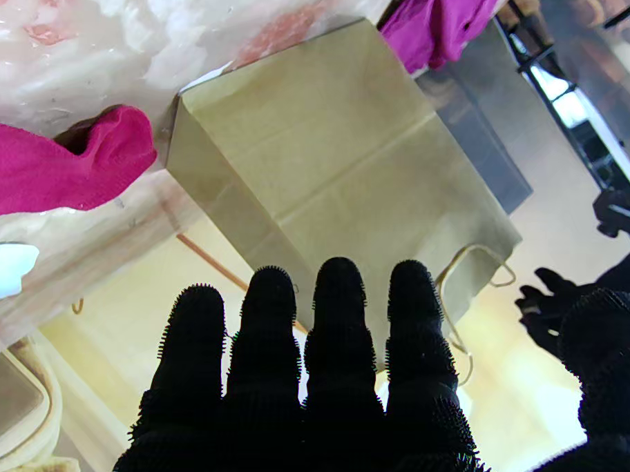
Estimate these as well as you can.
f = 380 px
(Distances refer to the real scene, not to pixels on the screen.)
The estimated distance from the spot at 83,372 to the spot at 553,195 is 42.0 inches.
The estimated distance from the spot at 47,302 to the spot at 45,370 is 5.8 inches.
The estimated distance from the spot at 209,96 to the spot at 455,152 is 9.2 inches.
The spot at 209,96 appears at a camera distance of 10.6 inches.
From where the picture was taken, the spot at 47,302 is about 17.4 inches away.
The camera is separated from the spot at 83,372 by 21.2 inches.
